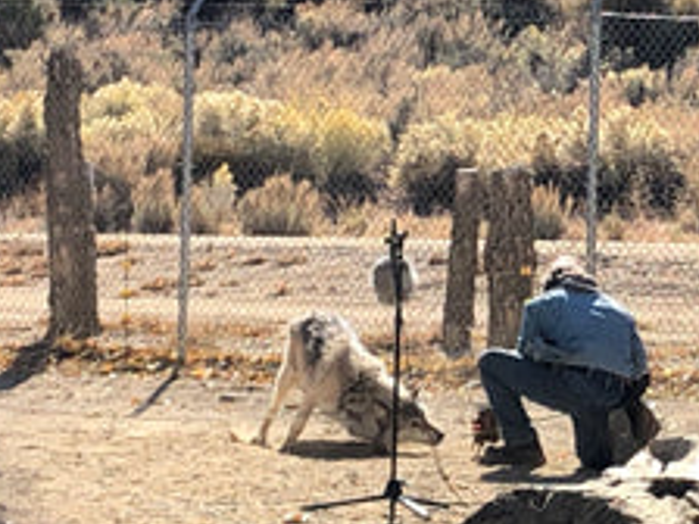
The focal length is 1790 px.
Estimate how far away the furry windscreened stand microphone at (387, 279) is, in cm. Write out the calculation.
Opposite edges: (386, 256), (386, 305)
True size across the view: about 22.7 cm
Size in pixels = 305 - 256 = 49 px
Distance from the camera = focal length * true size / size in pixels = 1790 * 22.7 / 49 = 829.2 cm
